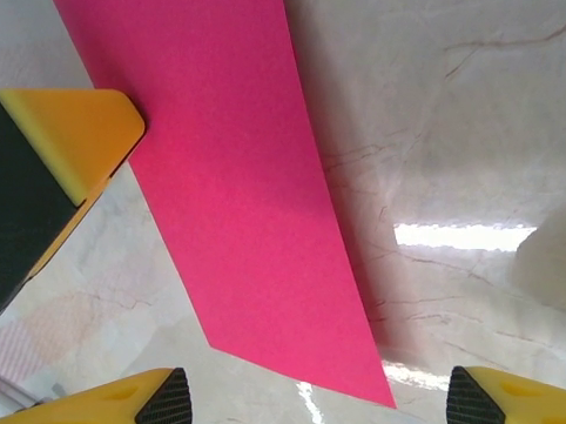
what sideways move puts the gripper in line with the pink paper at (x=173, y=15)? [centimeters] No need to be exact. 4 cm left
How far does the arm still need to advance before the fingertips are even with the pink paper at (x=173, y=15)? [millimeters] 69 mm
